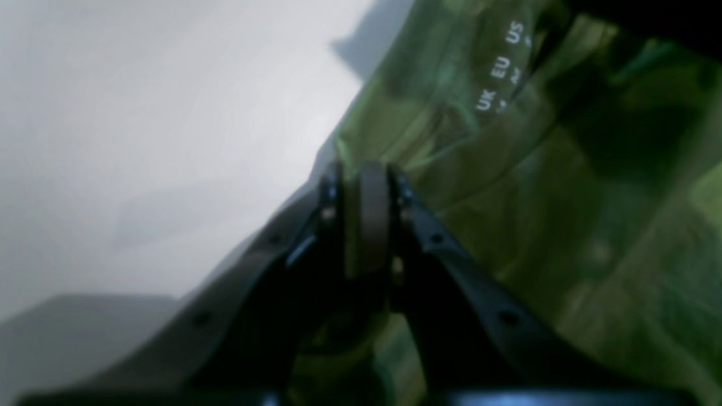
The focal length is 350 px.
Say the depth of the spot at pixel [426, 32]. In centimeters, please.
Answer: I'd estimate 12.9 centimeters.
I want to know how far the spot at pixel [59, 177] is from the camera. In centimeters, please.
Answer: 11.0 centimeters.
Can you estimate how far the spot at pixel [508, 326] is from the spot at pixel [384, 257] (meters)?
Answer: About 0.044 meters, straight-line.
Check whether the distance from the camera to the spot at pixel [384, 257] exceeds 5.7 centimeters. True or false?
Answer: True
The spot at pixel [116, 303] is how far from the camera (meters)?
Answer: 0.113 meters.
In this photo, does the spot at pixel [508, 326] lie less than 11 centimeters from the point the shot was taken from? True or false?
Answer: True
